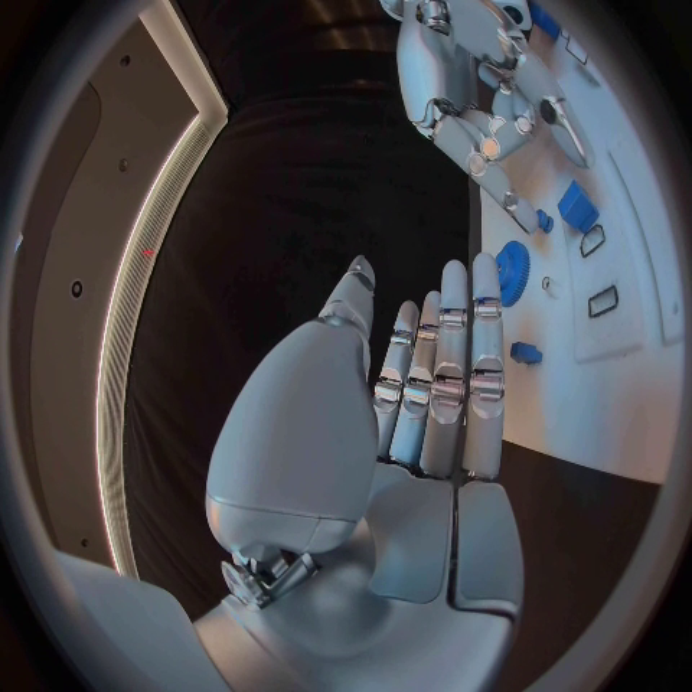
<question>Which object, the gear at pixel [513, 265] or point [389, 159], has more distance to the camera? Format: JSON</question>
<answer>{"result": "point [389, 159]"}</answer>
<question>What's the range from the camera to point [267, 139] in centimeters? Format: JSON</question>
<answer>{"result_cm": 82.9}</answer>
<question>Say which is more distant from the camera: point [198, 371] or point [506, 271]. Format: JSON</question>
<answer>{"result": "point [198, 371]"}</answer>
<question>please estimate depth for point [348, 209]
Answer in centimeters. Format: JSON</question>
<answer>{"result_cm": 69.1}</answer>
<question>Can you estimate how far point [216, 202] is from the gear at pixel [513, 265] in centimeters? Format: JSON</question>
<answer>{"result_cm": 127.4}</answer>
